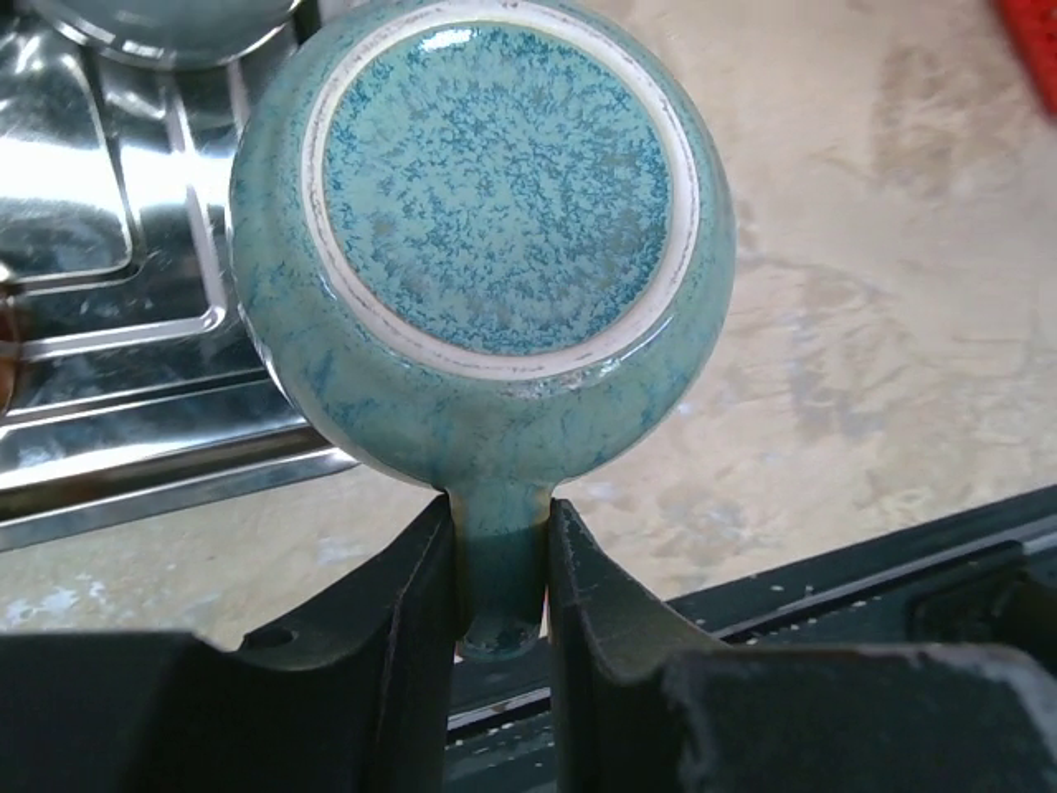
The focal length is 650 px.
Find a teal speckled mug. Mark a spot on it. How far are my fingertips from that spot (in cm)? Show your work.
Where the fingertips would meet: pixel (503, 508), depth: about 14.8 cm
Teal speckled mug: pixel (483, 215), depth: about 10.3 cm
Forward = object depth - fingertip depth = 10.3 - 14.8 = -4.5 cm
Right of the fingertips: about -0.1 cm
Down from the fingertips: about -5.4 cm
Straight-line distance = sqrt(forward^2 + right^2 + down^2) = sqrt((-4.5)^2 + (-0.1)^2 + (-5.4)^2) = 7.0 cm
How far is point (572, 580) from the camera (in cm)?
9.3
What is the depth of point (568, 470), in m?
0.113
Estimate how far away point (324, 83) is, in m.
0.100
